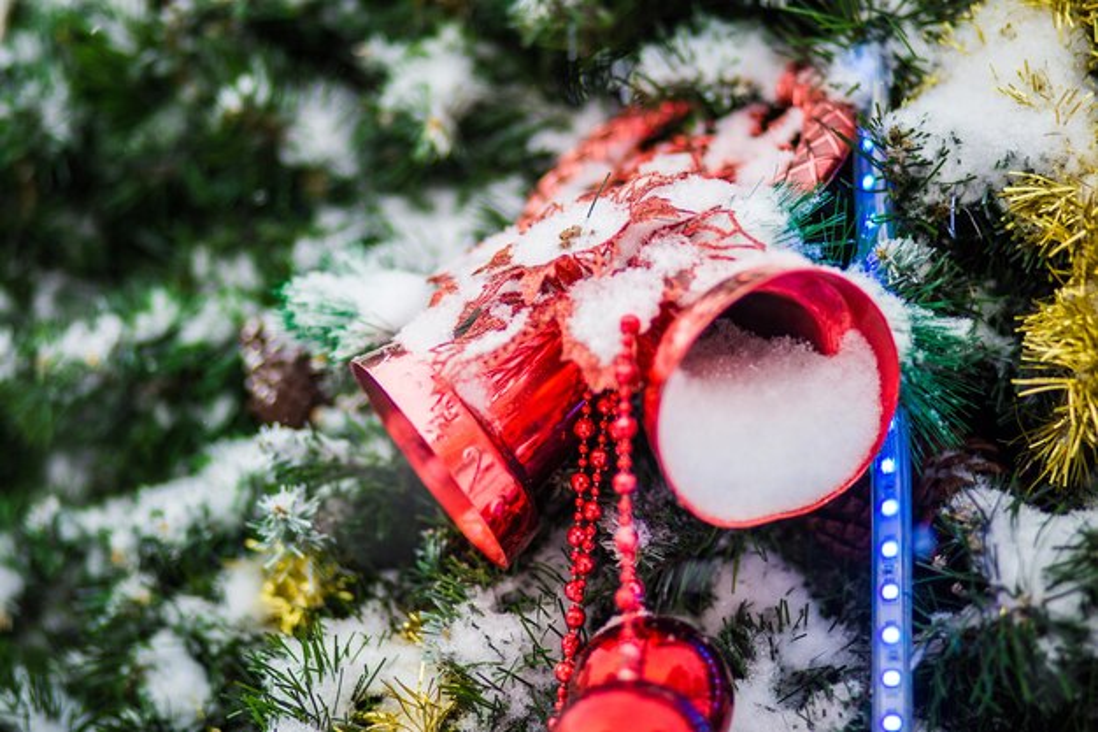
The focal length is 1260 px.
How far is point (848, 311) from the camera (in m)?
0.382
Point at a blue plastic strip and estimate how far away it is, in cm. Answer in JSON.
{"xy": [886, 490], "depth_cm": 41.3}
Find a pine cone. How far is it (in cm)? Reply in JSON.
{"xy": [926, 497], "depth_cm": 42.8}
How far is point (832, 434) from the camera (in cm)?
37.9
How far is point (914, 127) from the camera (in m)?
0.430
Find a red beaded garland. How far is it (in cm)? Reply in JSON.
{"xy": [583, 532], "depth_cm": 42.3}
